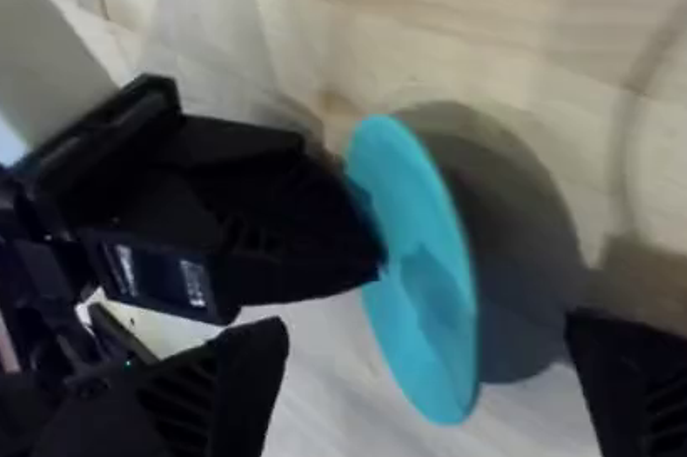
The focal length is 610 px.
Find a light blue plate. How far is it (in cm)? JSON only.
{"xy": [421, 302], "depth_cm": 22.7}
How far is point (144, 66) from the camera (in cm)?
36.4
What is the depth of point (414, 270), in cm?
22.8
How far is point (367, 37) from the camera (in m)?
0.232
